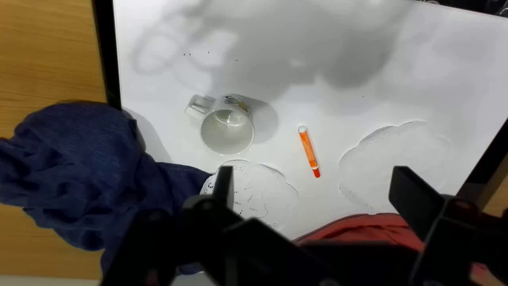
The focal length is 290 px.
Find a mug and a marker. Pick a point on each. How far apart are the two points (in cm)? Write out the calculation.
Mug: at (224, 124), depth ≈ 58.1 cm
Marker: at (302, 129), depth ≈ 58.7 cm
Offset across the image ≈ 15.7 cm
Depth offset = 58.7 - 58.1 = 0.6 cm
Distance = √(offset across the image² + depth offset²) = √(15.7² + 0.6²) = 15.7 cm
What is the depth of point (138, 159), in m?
0.560
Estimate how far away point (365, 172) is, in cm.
65.1
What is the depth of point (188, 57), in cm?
51.5
